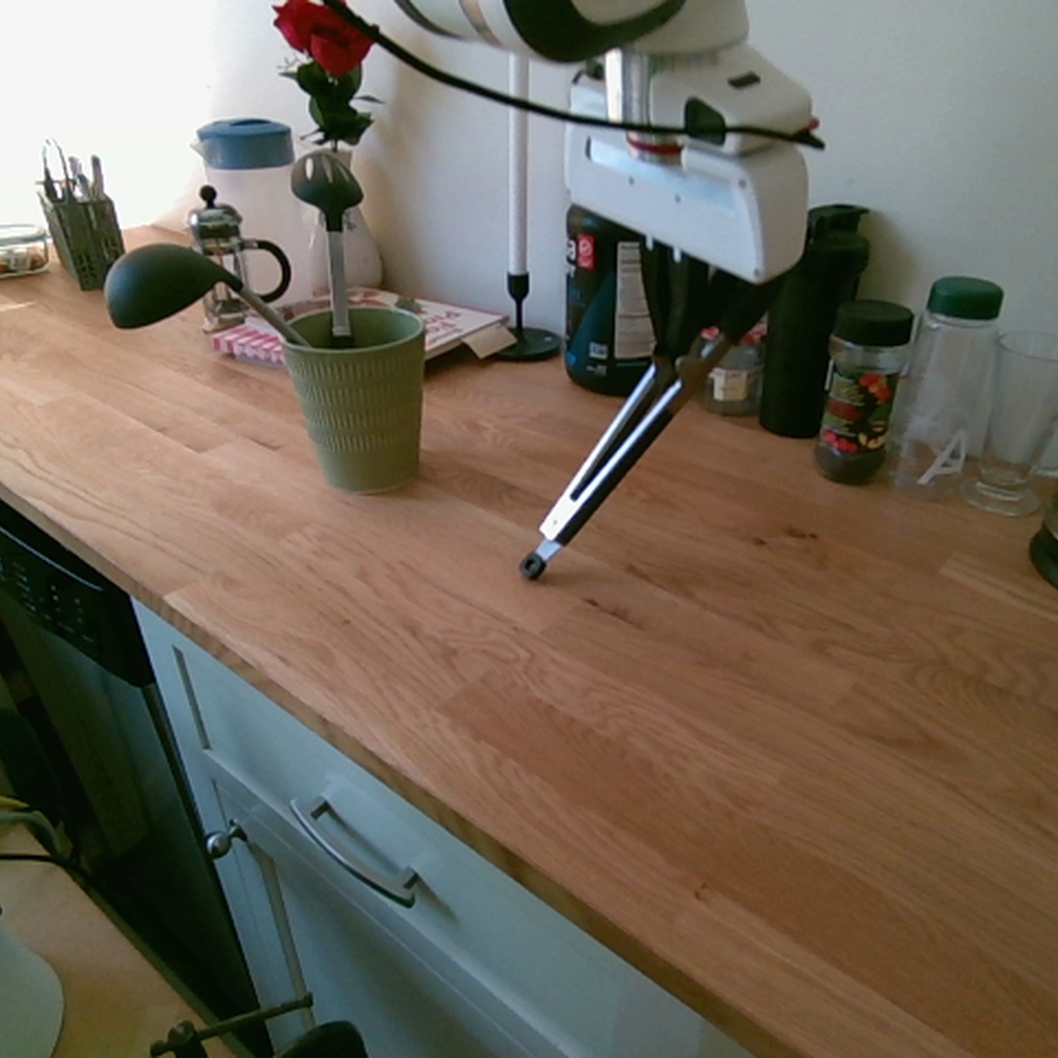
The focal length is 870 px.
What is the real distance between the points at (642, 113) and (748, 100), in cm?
6.4
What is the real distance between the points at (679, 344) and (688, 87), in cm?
19.2
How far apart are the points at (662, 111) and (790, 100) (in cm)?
7.4
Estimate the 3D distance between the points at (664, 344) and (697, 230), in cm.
10.7
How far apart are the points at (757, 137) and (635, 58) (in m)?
0.09
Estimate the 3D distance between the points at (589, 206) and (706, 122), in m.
0.16
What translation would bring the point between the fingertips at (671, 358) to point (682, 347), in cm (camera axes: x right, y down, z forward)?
0.6, -0.5, -1.6
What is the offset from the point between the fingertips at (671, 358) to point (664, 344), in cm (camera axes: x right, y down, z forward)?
-0.7, -0.6, -1.8
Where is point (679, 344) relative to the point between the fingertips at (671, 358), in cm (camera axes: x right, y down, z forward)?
0.4, -0.6, -2.0
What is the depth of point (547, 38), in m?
0.44
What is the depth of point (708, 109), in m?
0.49
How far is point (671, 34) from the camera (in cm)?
48.9
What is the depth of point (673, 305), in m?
0.63
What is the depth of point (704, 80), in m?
0.51
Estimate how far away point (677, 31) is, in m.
0.49
